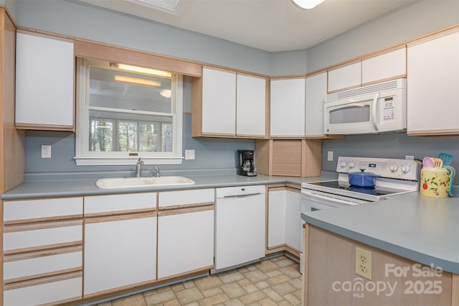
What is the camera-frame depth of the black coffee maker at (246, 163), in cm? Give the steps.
Opposite edges: (247, 149), (247, 176)
Real span parallel to the image plane ≈ 33.2 cm
Span in pixels = 176 - 149 = 27 px
Focal length ≈ 250 px
Distance = focal length · real span / span in pixels = 250 · 33.2 / 27 = 307.4 cm
